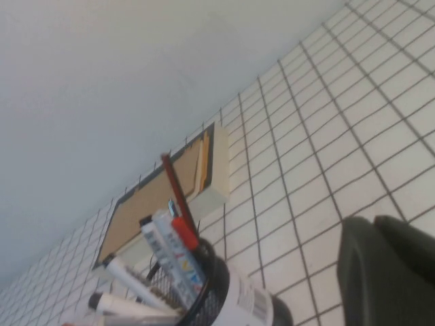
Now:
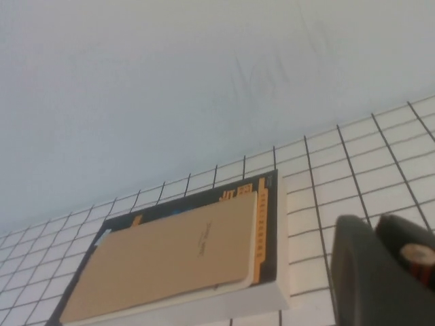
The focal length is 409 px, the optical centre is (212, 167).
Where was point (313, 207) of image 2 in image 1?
[243, 137]
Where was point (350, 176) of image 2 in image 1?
[263, 107]
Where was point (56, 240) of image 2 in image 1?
[94, 228]
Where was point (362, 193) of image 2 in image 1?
[269, 116]
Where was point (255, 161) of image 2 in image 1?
[210, 122]
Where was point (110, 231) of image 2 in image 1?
[121, 204]
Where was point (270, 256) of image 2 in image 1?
[208, 174]
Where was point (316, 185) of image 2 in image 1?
[245, 122]
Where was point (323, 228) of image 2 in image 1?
[248, 147]
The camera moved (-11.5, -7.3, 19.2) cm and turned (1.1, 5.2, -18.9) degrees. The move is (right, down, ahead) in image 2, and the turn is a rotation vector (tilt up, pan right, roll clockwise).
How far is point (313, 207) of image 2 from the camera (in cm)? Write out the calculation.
Match in image 1: (243, 137)
Lens distortion: small
Without the rotation = (243, 137) rotated by (-1.1, -5.2, 18.9) degrees = (213, 150)
Disparity in x = 213 - 313 = -100 px
Pixels from centre = 213 - 212 = 1 px
Depth = (focal length * move right - pixels from centre * move ahead) / disparity = (409 * (-11.5) - 1 * 19.2) / (-100) = (-4703.5 - 19.2) / (-100) = -4722.7 / (-100) = 47.2 cm
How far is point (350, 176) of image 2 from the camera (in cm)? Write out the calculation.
Match in image 1: (263, 107)
Lens distortion: small
Without the rotation = (263, 107) rotated by (-1.1, -5.2, 18.9) degrees = (241, 129)
Disparity in x = 241 - 350 = -109 px
Pixels from centre = 241 - 212 = 29 px
Depth = (focal length * move right - pixels from centre * move ahead) / disparity = (409 * (-11.5) - 29 * 19.2) / (-109) = (-4703.5 - 556.8) / (-109) = -5260.3 / (-109) = 48.3 cm
